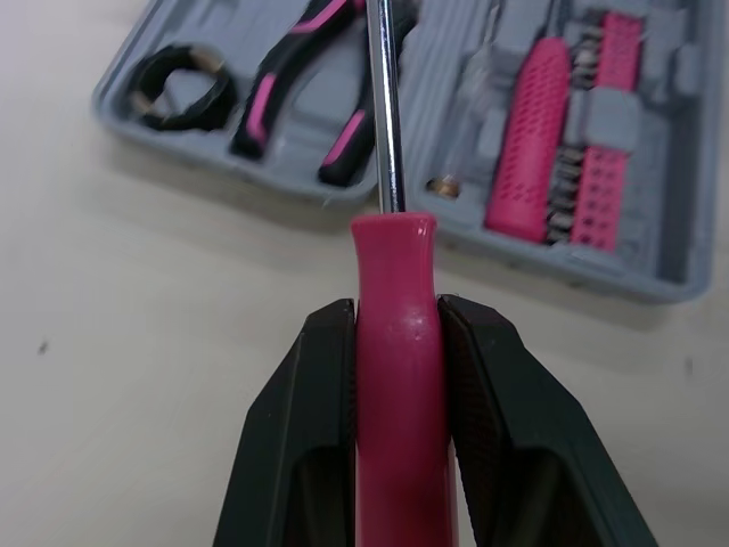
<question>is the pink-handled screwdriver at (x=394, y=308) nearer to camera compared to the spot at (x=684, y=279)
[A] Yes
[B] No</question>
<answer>[A]</answer>
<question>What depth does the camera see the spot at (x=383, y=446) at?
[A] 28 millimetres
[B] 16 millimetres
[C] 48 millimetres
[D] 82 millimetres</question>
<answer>[D]</answer>
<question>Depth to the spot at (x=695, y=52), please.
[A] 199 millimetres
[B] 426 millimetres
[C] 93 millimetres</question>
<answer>[A]</answer>
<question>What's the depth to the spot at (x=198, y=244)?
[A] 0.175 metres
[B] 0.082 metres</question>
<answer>[A]</answer>
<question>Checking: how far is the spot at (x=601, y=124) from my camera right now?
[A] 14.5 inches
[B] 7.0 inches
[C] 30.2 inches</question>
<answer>[B]</answer>
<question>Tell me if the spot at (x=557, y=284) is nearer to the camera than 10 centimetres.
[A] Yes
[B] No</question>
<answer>[B]</answer>
